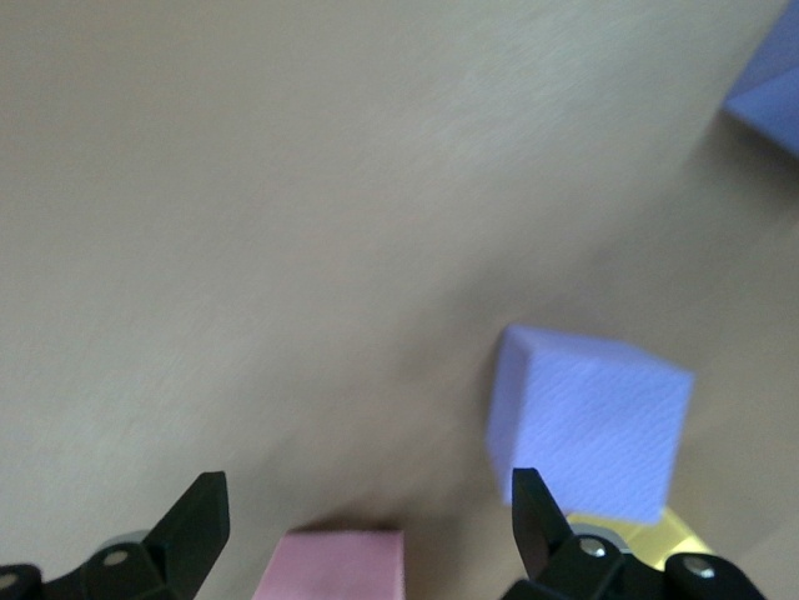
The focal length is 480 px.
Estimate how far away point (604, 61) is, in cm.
22.2
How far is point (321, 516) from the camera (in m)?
0.251
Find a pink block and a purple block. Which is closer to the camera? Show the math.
Pink block: at (331, 569), depth ~ 22.4 cm
Purple block: at (587, 419), depth ~ 18.1 cm
Depths: 18.1 < 22.4
Answer: purple block
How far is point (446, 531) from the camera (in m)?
0.250
